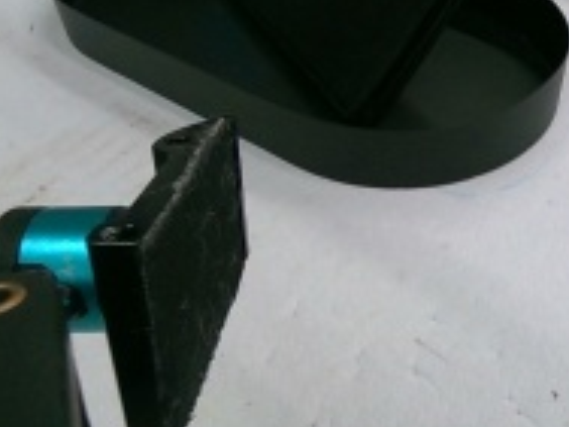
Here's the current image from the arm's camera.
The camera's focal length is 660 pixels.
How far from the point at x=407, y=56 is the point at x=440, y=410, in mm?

The 3D distance between the point at x=440, y=410 and the point at x=407, y=56 comes to 147 millimetres.

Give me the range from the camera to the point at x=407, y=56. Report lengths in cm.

Relative to the camera, the point at x=407, y=56 sits at a depth of 27.1 centimetres.

